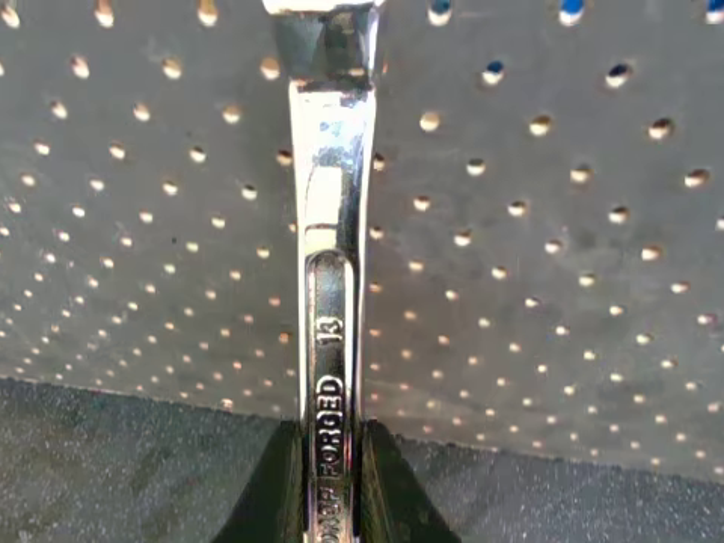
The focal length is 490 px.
What distance is there between the surface at (116, 220) and the surface at (662, 213)? [mm]
Answer:
165 millimeters
Give a pixel on the pegboard, and its distance along the optical axis in mm.
Answer:
(601, 227), 139 millimeters
Depth to the surface at (409, 187), please. [mm]
Answer:
137 millimeters
